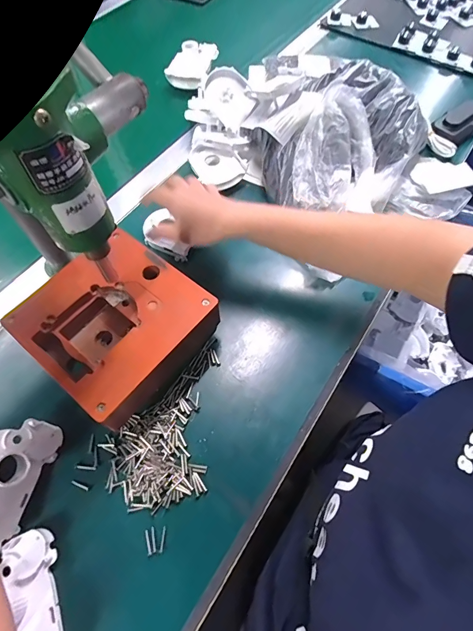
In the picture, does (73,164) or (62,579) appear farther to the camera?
(62,579)

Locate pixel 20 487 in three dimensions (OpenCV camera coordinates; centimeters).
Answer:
(-19.1, 15.2, 31.6)

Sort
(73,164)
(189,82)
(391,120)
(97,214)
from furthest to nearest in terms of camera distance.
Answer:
(189,82) → (391,120) → (97,214) → (73,164)

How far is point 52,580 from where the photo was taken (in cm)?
29.5

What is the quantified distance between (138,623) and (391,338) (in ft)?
1.93

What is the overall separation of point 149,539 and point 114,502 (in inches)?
1.81

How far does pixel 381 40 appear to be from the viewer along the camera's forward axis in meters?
0.67

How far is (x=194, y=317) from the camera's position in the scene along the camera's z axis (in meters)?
0.34

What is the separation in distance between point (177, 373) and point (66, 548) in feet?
0.58

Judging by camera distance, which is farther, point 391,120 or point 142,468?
point 391,120

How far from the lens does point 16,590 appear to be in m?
0.28

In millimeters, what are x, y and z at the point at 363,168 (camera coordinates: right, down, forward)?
(169, -195, 470)

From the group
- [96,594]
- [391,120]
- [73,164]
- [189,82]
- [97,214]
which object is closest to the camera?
[73,164]

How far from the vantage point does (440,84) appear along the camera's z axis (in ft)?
2.08

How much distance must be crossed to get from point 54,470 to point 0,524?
0.05m

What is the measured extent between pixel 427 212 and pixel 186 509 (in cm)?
45.4

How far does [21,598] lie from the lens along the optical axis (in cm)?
28.2

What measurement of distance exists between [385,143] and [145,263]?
34.7cm

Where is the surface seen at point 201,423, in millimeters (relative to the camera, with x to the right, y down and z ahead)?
(-36, 109, 359)

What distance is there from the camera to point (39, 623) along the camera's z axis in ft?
0.91

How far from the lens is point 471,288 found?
10.92 inches

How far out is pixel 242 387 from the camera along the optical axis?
376 millimetres

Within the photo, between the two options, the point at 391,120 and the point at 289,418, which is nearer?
the point at 289,418
